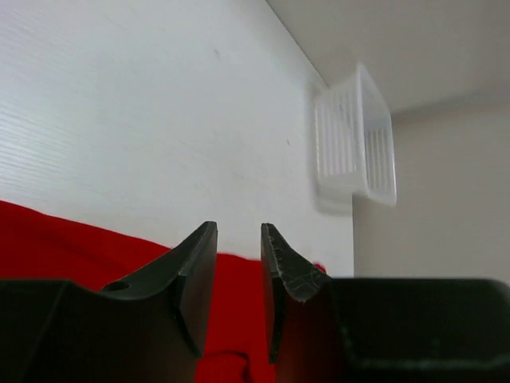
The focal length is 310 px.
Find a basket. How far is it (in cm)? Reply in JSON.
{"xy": [355, 144], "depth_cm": 57.9}
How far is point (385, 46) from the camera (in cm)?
62.7
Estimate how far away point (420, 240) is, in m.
0.775
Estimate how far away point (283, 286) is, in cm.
7.3
